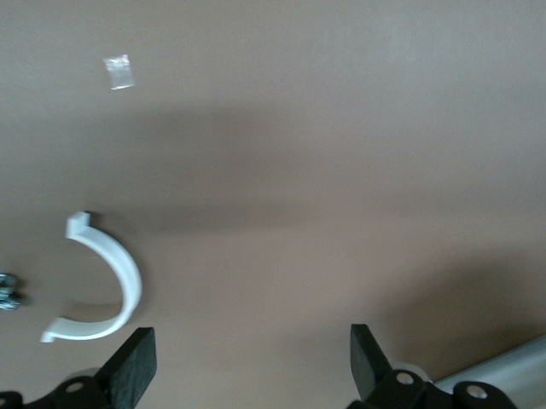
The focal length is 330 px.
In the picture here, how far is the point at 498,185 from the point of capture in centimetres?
36.3

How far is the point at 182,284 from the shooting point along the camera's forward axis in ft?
1.371

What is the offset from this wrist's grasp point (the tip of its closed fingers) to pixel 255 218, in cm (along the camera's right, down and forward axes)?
(-1.3, -5.0, 21.9)

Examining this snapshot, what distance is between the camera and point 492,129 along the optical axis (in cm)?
34.1

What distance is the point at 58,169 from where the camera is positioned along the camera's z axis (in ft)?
1.200

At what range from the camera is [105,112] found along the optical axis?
0.342 meters

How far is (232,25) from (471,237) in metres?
0.350

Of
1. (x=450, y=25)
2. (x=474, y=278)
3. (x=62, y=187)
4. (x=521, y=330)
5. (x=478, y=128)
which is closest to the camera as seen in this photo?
(x=450, y=25)

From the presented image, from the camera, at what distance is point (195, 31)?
31.3 cm

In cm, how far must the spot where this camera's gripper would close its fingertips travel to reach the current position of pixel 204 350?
33.6

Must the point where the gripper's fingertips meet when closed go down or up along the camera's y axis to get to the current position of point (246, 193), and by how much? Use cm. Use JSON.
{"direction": "up", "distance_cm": 7.8}

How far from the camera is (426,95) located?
33.0 cm

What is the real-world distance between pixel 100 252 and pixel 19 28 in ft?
0.774

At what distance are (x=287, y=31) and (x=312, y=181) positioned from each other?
0.150 metres

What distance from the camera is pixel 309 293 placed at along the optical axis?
42.0 centimetres

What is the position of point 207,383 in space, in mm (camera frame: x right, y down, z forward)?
(-99, 258, 481)

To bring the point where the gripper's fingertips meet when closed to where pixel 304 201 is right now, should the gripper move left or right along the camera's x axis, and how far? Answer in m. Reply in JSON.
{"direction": "right", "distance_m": 0.043}

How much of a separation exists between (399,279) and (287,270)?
140 millimetres

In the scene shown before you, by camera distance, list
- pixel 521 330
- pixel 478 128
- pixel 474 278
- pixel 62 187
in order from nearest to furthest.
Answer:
pixel 478 128, pixel 62 187, pixel 474 278, pixel 521 330

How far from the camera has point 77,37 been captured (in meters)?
0.316

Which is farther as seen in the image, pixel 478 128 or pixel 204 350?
pixel 204 350

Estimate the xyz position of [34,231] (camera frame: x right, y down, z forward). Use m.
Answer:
(-0.290, 0.028, 0.394)

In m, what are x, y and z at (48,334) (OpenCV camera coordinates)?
(-0.292, 0.162, 0.420)

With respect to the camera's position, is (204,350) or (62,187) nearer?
(62,187)

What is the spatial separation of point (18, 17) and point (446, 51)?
0.408m

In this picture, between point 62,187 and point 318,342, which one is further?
point 318,342

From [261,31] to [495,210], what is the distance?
0.320 m
